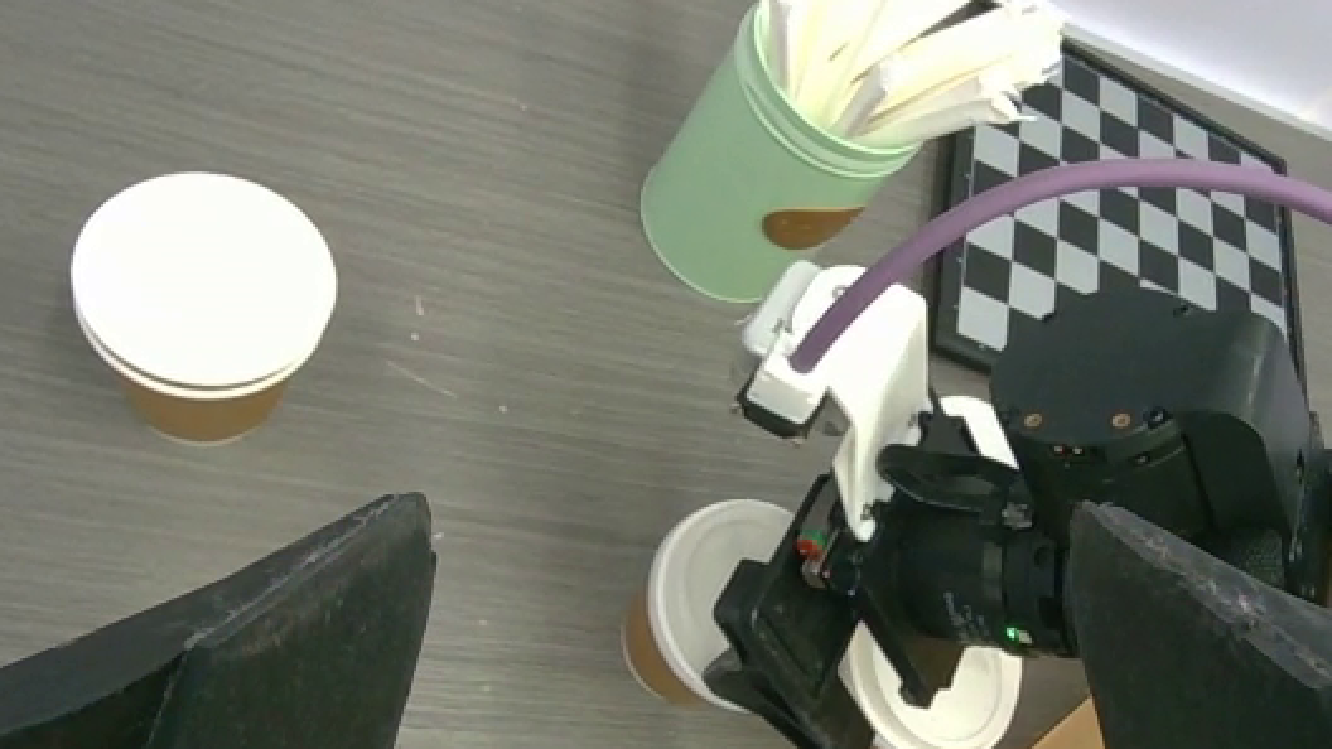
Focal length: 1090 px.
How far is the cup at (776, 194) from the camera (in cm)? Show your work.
True size ≈ 9.5 cm
Edge pixels: (688, 119), (828, 239)
Size in the image = √((828 − 688)² + (239 − 119)²) = 184 px
Distance from the camera = focal length × true size / size in the image = 1090 × 9.5 / 184 = 56.3 cm
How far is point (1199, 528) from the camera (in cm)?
27.3
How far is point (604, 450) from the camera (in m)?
0.563
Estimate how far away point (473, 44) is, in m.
0.625
